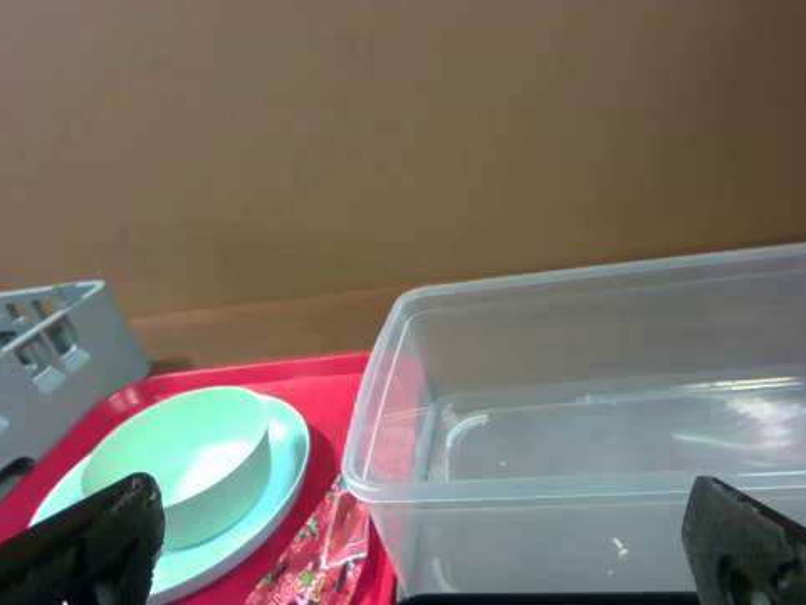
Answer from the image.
In this image, would the plate at (190, 568) be right or left of the red tray at (314, 384)?
left
When the plate at (190, 568) is moved over to the red tray at (314, 384), does it end up farther from the camera or closer to it?
farther
